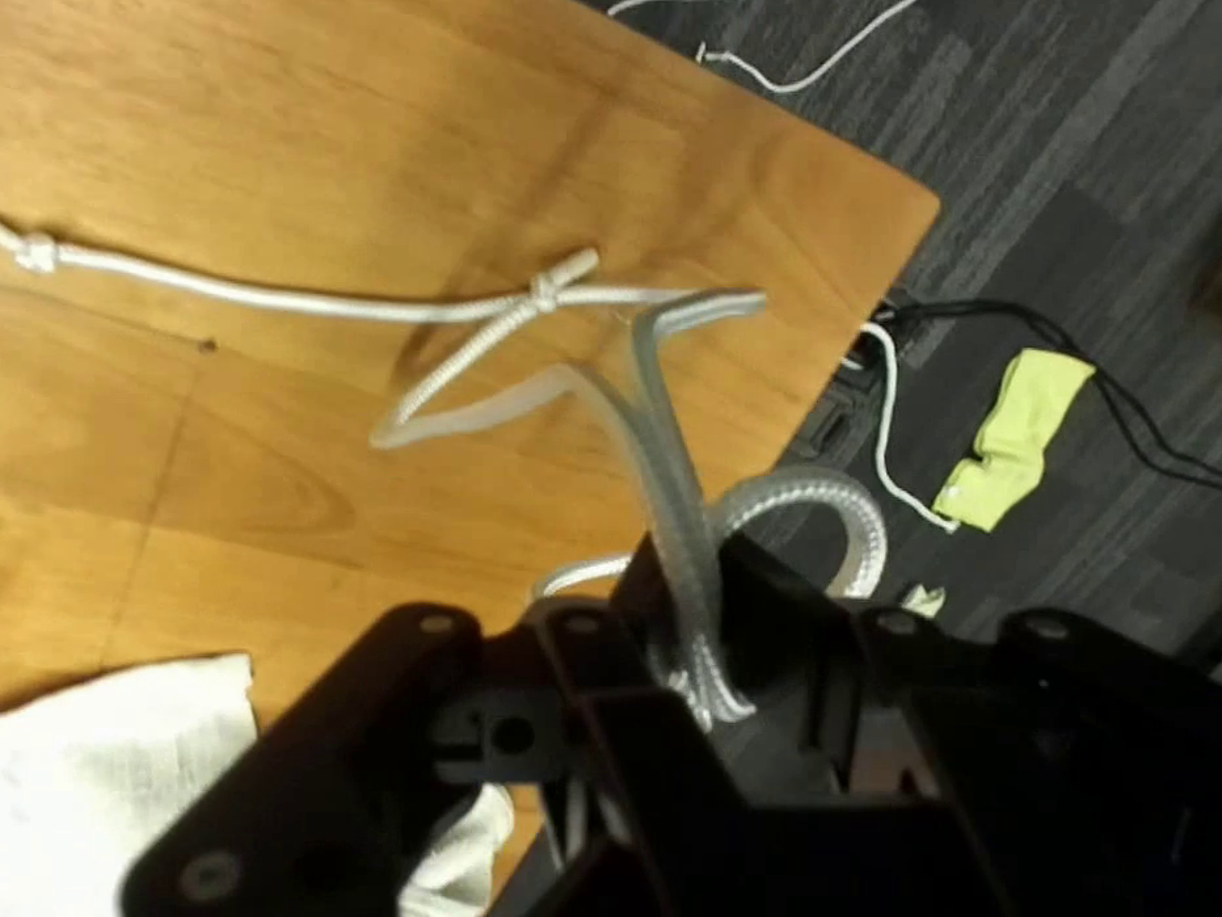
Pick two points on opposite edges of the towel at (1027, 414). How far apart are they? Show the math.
True size: about 34.3 cm
Edges: (969, 525), (1061, 352)
Apparent size = sqrt((1061 - 969)^2 + (525 - 352)^2) = 196 px
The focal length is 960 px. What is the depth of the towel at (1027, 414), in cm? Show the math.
Depth = focal length * true size / apparent size = 960 * 34.3 / 196 = 168.0 cm
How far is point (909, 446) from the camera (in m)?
1.629
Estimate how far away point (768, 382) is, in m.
0.380
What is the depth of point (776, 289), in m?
0.359
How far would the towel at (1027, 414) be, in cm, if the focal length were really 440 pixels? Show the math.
Depth = focal length * true size / apparent size = 440 * 34.3 / 196 = 77.0 cm
